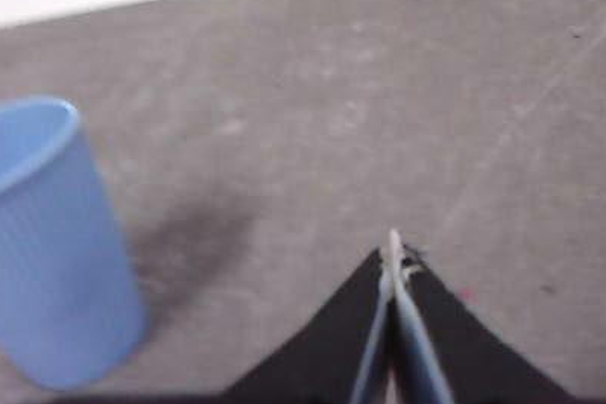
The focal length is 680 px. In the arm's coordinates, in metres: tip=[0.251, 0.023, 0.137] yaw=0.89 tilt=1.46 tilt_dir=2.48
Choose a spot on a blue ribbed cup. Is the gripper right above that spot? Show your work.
Blue ribbed cup: at (5, 219)
Where the gripper would land: below the picture
Gap right in the picture ≈ -0.144 m
Gap up in the picture ≈ 0.097 m
Picture right, in the arm's axes = (cos(yaw), sin(yaw)) = (cos(0.89), sin(0.89)) = (0.629, 0.777)
Picture up, in the arm's axes = (-sin(yaw), cos(yaw)) = (-0.777, 0.629)
Move = gap right × picture right + gap up × picture up = -0.144 × (0.629, 0.777) + 0.097 × (-0.777, 0.629) = (-0.166, -0.051) m
New position = tip + move = (0.251, 0.023) + (-0.166, -0.051) = (0.085, -0.028) m
Distance to move = √((-0.166)² + (-0.051)²) = 0.174 m
Lined up (within 0.02 m)? 0.174 ≥ 0.02, so no
